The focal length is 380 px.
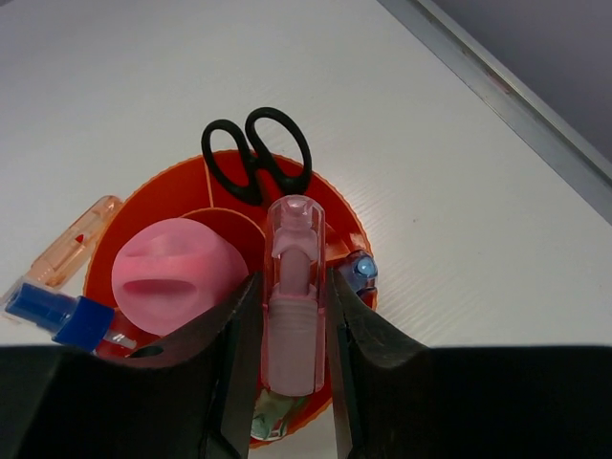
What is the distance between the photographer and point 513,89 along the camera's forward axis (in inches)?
12.75

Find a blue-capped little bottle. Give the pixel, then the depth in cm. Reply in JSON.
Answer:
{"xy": [58, 316], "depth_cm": 16.0}

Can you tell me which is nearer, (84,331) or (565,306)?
(84,331)

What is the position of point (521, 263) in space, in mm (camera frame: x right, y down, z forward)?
(152, 22, 267)

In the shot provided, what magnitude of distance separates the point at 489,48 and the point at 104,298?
38.5 centimetres

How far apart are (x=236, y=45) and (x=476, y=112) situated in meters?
0.225

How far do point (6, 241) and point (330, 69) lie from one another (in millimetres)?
314

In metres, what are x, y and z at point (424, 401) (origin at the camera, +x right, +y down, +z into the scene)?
(0.012, 0.017, 0.039)

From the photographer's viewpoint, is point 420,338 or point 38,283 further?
point 38,283

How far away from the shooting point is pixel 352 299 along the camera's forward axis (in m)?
0.112

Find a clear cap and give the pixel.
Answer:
[295,315]

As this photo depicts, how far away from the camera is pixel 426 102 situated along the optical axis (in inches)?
12.40

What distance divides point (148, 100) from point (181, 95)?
0.031 meters

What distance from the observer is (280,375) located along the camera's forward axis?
14.5 cm

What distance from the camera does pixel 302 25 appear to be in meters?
0.354

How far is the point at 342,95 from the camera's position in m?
0.325

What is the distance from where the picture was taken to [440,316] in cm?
26.2

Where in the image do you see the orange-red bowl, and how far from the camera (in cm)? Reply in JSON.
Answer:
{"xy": [357, 241], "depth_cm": 18.9}

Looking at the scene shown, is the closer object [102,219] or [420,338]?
[420,338]

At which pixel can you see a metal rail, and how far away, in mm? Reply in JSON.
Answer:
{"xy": [496, 85], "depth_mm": 325}

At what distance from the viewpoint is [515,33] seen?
1.068 feet
